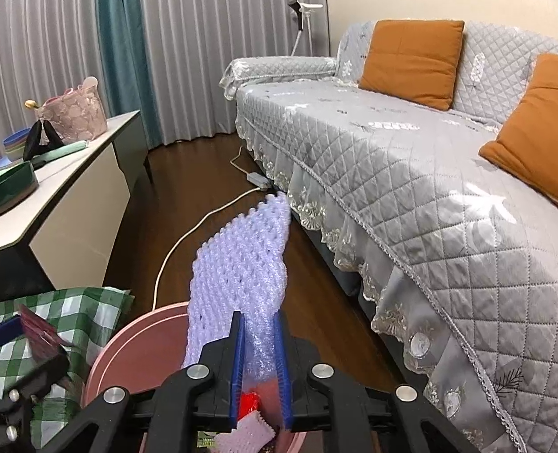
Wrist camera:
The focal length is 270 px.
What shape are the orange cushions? The orange cushions are roughly square.
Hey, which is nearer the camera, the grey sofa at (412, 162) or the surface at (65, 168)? The grey sofa at (412, 162), by the look of it.
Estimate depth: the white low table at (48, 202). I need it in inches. Roughly 12.7 inches.
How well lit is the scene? The scene is evenly lit and clearly visible.
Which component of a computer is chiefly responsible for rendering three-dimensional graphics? The graphics processing unit
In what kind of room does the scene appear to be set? A living room
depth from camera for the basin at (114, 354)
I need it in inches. It's about 10.3 inches away.
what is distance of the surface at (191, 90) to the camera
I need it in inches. It's 71.5 inches away.
